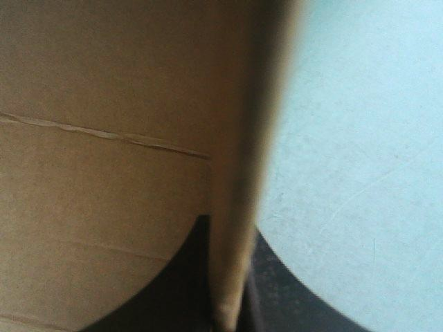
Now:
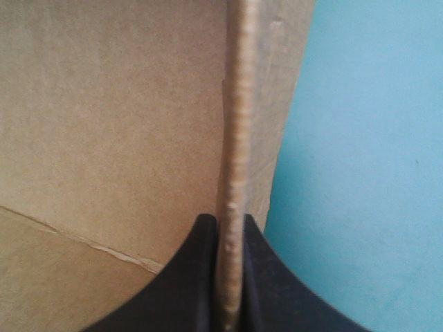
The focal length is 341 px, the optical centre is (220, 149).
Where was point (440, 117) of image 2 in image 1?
out of view
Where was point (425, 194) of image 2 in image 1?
out of view
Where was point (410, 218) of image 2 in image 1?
out of view
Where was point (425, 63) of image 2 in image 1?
out of view
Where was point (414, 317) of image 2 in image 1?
out of view
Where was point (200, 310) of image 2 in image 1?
on the gripper
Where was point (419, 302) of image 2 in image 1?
out of view
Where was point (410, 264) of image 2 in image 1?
out of view
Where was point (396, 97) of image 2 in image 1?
out of view
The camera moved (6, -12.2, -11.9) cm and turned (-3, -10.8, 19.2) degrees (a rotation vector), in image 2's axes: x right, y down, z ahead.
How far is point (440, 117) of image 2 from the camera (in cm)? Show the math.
Match in image 1: out of view, so can't triangulate
Depth ≈ 30.0 cm
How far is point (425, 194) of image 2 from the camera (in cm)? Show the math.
Match in image 1: out of view, so can't triangulate
Depth ≈ 28.6 cm
